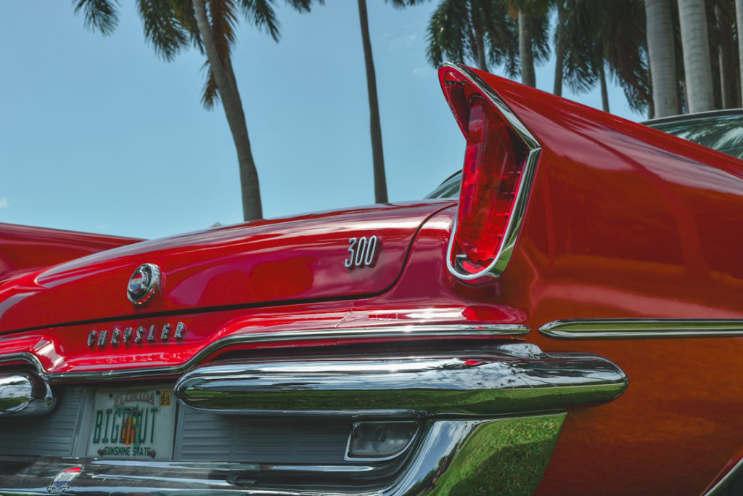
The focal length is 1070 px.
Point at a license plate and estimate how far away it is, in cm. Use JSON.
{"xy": [132, 424], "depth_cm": 225.5}
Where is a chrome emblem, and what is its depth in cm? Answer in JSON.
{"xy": [136, 334], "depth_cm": 232.1}
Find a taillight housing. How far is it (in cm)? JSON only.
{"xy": [487, 176], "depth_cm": 205.0}
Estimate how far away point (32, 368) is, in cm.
243.9
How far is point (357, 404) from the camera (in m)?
1.94
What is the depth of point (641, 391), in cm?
195.0
